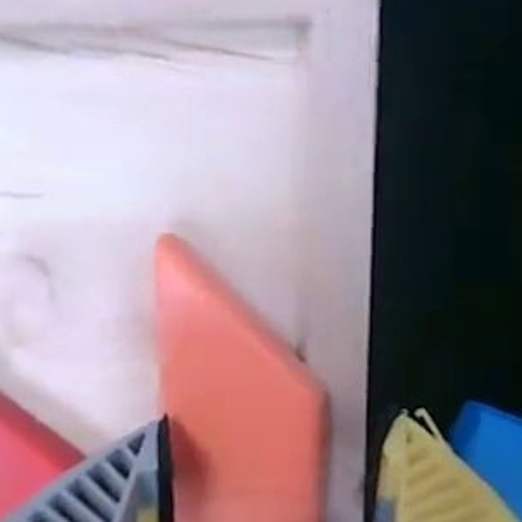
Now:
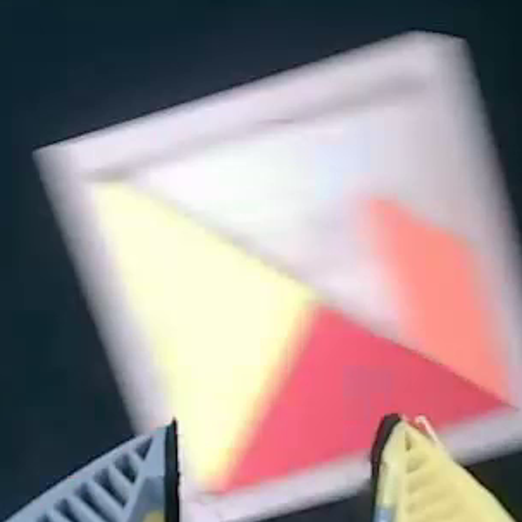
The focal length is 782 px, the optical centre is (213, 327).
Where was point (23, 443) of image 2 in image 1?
out of view
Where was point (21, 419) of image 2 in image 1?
out of view
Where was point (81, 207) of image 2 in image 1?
out of view
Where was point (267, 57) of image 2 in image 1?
out of view
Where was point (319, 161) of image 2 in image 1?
[62, 138]
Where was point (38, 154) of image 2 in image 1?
out of view
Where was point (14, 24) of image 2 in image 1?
out of view
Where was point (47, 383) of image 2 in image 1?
out of view
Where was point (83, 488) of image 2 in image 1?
on the gripper
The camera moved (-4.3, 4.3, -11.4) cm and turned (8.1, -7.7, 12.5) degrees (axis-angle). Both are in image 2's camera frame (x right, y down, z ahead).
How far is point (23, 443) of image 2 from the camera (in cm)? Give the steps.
Same point in image 1: out of view, so can't triangulate
Estimated depth ≈ 24.2 cm
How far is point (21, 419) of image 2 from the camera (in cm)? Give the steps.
Same point in image 1: out of view, so can't triangulate
Estimated depth ≈ 24.2 cm
